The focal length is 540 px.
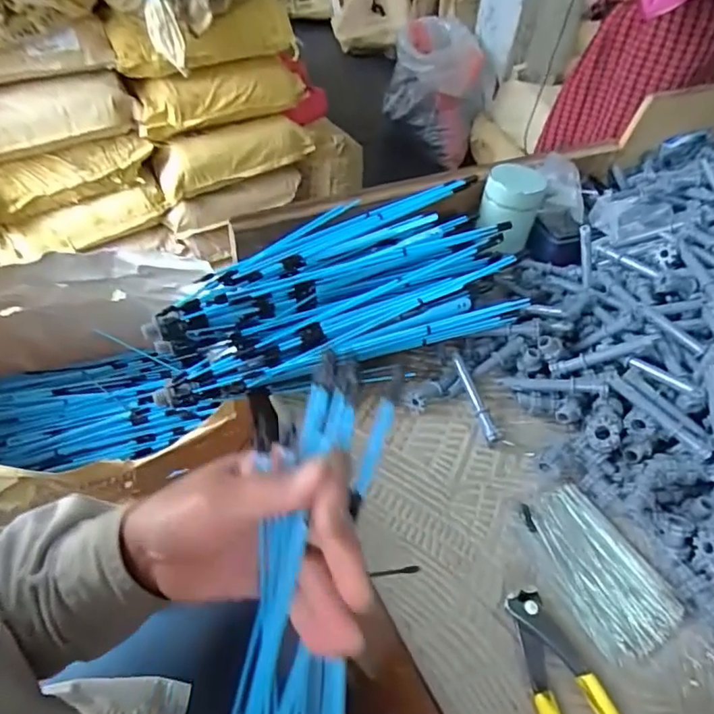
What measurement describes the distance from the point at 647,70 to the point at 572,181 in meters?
0.72

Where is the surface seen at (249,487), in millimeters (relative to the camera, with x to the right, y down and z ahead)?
(-49, 60, 247)

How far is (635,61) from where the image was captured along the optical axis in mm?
1136

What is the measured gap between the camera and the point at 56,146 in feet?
3.89

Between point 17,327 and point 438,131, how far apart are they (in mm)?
1880

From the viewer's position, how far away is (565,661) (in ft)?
1.18

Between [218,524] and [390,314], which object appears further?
[390,314]

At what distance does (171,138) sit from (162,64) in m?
0.17

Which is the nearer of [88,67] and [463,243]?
[463,243]

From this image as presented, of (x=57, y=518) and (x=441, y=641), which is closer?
(x=57, y=518)

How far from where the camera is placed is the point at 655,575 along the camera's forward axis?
41.2 cm

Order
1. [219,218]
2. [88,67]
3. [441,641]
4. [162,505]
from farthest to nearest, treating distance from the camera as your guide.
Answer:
[219,218], [88,67], [441,641], [162,505]

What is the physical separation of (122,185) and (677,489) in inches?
51.60

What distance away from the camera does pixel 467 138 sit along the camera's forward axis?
2309 millimetres

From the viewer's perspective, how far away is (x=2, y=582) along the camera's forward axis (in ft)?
1.00

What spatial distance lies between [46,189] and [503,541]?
1268 millimetres

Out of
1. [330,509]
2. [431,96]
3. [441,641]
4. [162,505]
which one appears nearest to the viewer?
[330,509]

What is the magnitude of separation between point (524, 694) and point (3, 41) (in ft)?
4.29

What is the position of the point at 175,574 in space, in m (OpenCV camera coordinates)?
(-0.088, 0.106, 0.263)

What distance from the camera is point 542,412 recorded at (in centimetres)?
50.9

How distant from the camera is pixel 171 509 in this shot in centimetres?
25.9

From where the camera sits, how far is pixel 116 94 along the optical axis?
119.1cm

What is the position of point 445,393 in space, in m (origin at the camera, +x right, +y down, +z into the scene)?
(0.084, 0.034, 0.510)
